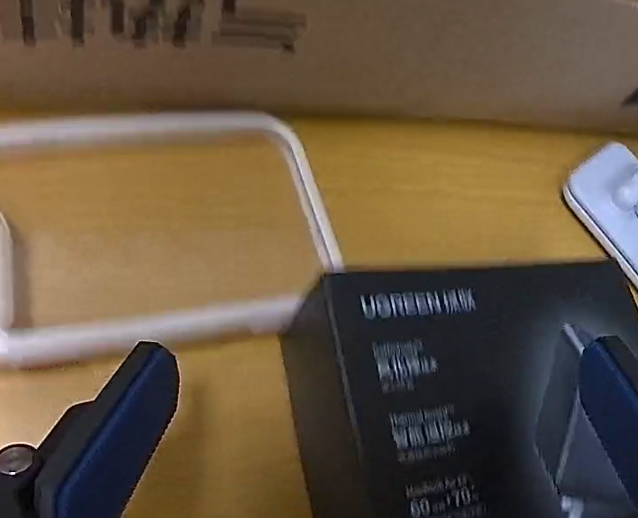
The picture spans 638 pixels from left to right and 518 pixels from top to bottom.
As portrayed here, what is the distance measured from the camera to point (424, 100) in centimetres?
20.7

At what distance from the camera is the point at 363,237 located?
18.5 centimetres

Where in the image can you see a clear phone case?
(94,233)

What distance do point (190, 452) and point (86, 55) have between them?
0.393ft

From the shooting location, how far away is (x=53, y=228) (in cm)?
15.0

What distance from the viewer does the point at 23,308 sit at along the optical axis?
5.36 inches

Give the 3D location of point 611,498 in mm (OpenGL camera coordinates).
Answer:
(69, -62, -111)

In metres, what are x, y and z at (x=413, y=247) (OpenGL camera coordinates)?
(0.033, 0.004, -0.189)

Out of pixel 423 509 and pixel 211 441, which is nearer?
pixel 423 509

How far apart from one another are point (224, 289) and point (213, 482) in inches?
2.21

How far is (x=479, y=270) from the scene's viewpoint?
0.13 m

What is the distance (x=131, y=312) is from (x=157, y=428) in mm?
49

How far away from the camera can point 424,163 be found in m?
0.21

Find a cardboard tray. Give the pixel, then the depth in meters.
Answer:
[235,3], 0.145 meters

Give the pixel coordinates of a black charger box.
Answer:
(465, 454)

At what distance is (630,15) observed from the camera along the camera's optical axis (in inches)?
6.77

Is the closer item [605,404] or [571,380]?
[605,404]

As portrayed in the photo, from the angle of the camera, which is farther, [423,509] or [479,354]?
[479,354]

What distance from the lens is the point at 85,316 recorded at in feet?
0.47

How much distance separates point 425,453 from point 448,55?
140mm
